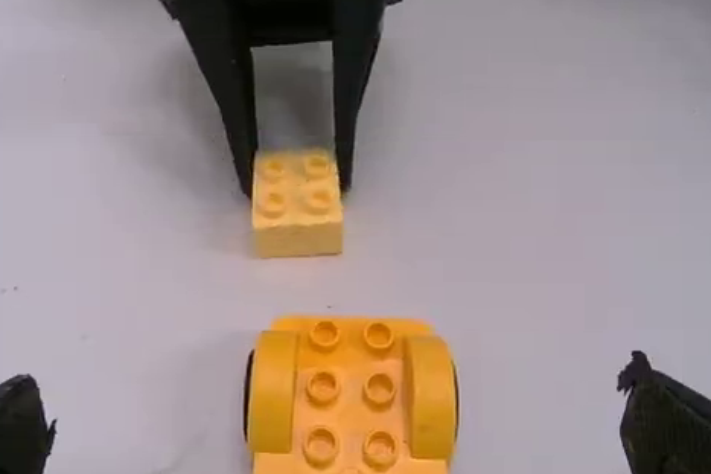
Is the gripper currently to the right of the yellow four-stud brick at 299,227, so that it must move left? True or false?
True.
How far ahead, along the approach direction, is the yellow four-stud brick at 299,227 from the gripper fingers? Use m. Round it. Number only.
0.11
